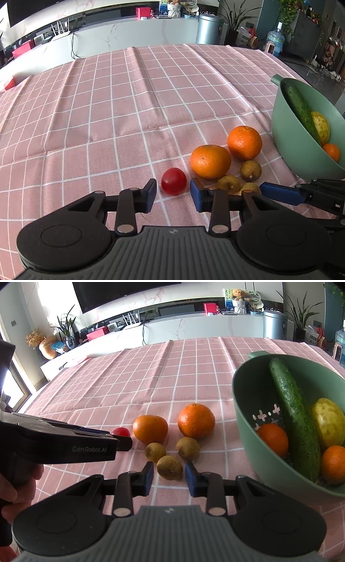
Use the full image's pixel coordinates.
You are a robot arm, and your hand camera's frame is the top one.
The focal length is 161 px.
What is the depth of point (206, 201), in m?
0.102
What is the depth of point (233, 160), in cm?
19.8
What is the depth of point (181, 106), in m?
0.251
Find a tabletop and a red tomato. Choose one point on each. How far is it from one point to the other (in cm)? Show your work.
Tabletop: pixel (129, 97), depth ≈ 26.0 cm
Red tomato: pixel (173, 181), depth ≈ 15.5 cm
Gap across the image ≈ 13.9 cm
Depth gap = 26.0 - 15.5 = 10.5 cm
Total distance = √(gap across the image² + depth gap²) = √(13.9² + 10.5²) = 17.4 cm
